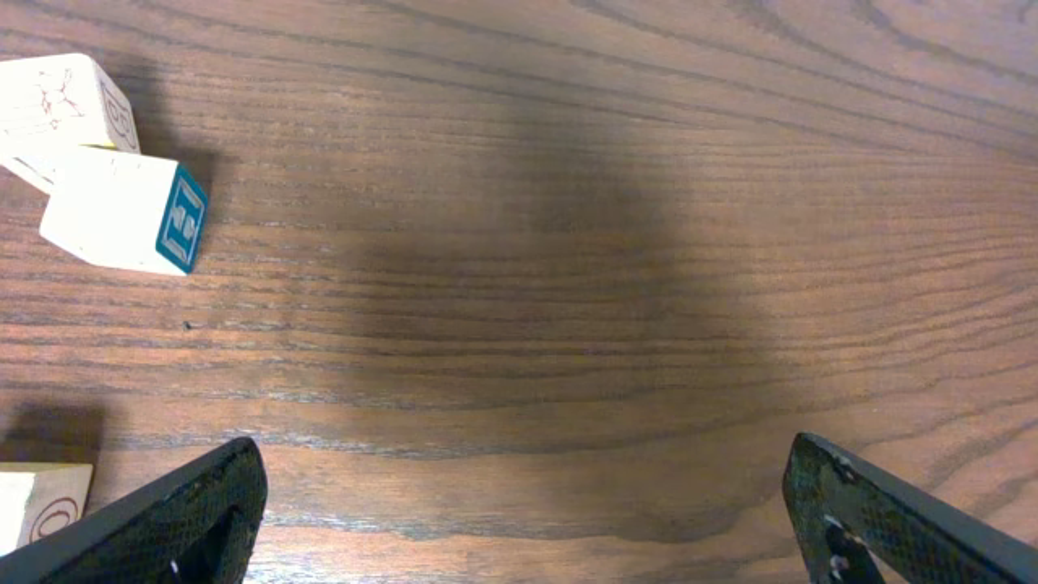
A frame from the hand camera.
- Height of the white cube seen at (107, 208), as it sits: 2.8 centimeters
